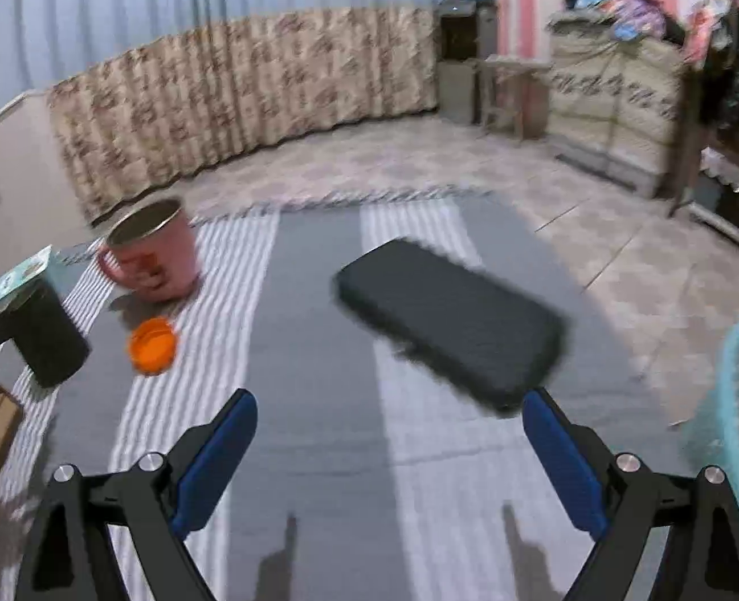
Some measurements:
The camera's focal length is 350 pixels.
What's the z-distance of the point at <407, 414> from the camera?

18.3 cm.

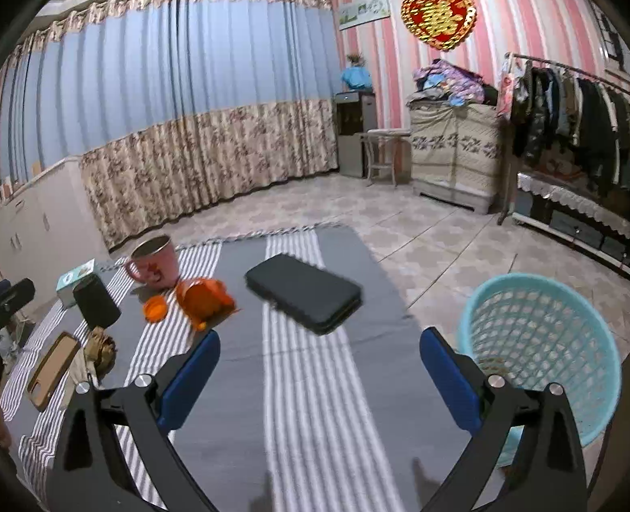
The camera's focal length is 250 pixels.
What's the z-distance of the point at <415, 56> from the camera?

174.6 cm.

